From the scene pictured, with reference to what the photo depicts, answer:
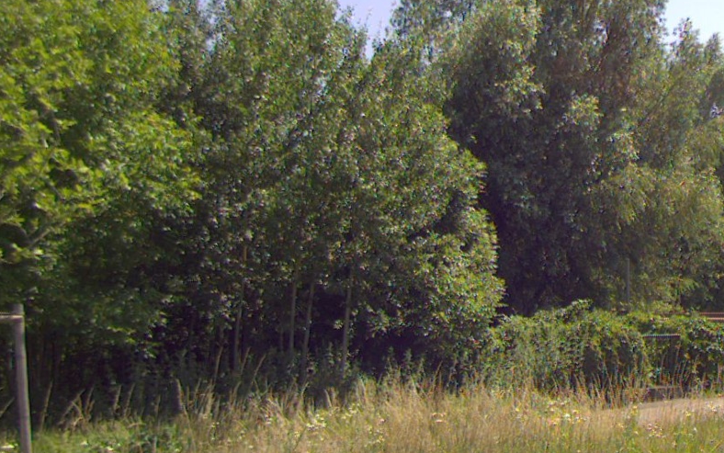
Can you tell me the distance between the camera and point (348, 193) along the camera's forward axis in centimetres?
1852

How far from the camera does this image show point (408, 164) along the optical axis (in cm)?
1786

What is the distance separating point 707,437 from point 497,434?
2.05 meters

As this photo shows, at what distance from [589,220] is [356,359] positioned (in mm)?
11350

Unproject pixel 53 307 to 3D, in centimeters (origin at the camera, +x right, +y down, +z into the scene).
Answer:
(-474, 126, 1543)

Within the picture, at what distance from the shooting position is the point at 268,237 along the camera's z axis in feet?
58.4

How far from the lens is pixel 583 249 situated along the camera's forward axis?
2985 cm

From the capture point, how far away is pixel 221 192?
61.2 feet

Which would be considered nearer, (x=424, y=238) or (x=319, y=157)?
(x=319, y=157)

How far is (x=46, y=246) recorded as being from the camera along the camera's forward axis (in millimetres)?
14509

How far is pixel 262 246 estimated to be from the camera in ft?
59.8

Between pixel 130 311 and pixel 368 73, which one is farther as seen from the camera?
pixel 368 73

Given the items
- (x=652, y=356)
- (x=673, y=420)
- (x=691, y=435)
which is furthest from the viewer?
(x=652, y=356)

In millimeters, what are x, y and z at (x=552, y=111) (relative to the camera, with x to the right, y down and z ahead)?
(6037, -3513, 28255)

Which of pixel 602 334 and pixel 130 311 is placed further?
pixel 602 334

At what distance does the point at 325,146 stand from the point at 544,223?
11.6 m

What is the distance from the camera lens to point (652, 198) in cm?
2725

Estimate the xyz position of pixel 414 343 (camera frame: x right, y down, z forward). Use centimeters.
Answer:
(112, 230, 1857)

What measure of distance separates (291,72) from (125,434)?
21.9ft

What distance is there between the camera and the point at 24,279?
48.3ft

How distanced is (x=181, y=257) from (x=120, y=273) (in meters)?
2.87

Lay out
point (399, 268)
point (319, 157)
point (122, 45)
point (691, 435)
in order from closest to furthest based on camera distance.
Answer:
1. point (691, 435)
2. point (122, 45)
3. point (319, 157)
4. point (399, 268)

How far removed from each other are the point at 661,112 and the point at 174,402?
20.7m
